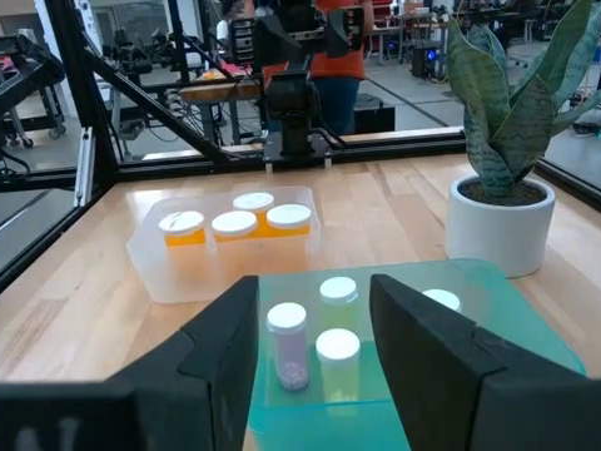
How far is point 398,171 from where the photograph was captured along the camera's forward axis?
682 mm

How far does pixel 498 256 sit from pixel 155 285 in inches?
12.83

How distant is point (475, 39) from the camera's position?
12.82 inches

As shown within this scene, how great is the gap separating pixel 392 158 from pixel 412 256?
13.41 inches

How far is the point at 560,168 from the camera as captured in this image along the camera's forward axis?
0.61 meters

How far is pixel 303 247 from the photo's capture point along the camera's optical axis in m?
0.37

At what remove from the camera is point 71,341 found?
1.177ft

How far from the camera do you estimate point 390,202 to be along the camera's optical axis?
22.54 inches

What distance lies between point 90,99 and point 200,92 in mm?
1217

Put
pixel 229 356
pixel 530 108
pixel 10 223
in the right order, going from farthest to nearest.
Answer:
pixel 10 223 → pixel 530 108 → pixel 229 356

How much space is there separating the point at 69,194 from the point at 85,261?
0.975 feet

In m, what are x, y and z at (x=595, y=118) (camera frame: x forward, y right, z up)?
(3.334, 2.354, 0.855)

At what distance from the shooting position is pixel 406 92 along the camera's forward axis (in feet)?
13.04

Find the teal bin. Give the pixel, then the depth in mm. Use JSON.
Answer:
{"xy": [510, 327], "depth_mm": 254}

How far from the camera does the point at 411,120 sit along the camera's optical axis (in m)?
3.13

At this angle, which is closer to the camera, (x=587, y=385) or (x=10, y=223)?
(x=587, y=385)

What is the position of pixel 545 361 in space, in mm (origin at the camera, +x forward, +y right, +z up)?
(64, 38, -21)

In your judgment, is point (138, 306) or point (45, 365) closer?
point (45, 365)
